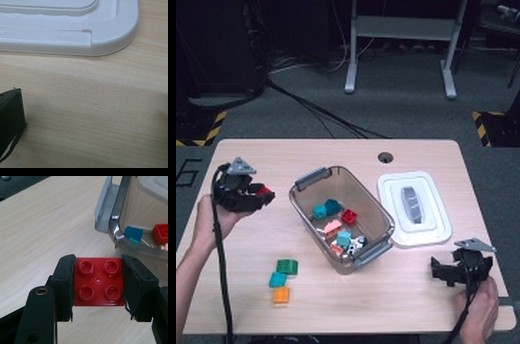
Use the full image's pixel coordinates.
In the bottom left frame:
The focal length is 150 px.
Prompt: Between the small red brick at x=165, y=232 and the spot at x=110, y=302, what's the distance in metres? Digits only.
Response: 0.243

Prompt: Between the spot at x=54, y=223 and the spot at x=62, y=331, what's the distance in metres? Digits only.
Response: 0.216

Prompt: Between the spot at x=3, y=193 and the spot at x=104, y=210, what's the distance in metres? Digits only.
Response: 1.485

